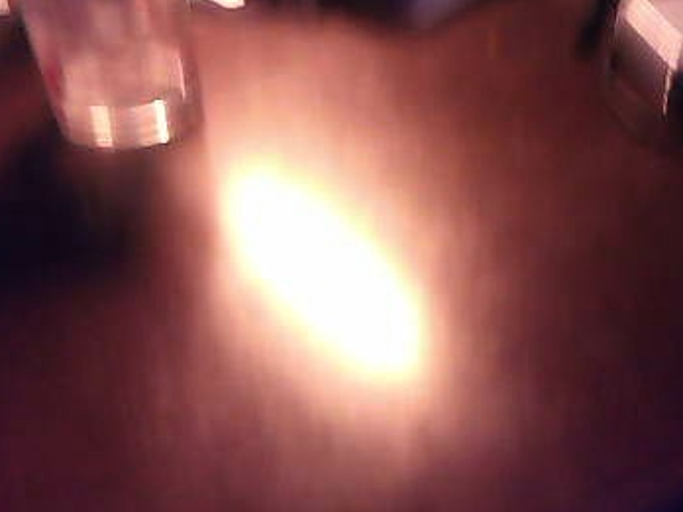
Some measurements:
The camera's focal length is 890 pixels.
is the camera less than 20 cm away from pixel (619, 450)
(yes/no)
No
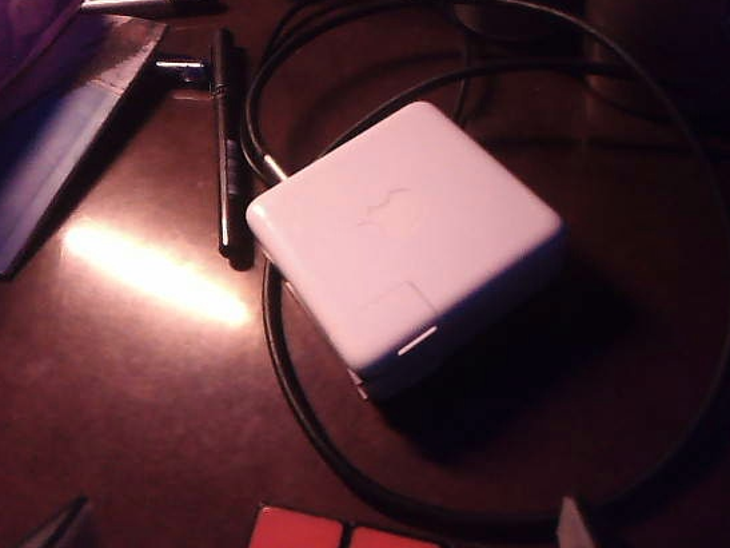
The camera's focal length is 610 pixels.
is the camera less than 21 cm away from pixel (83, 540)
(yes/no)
Yes
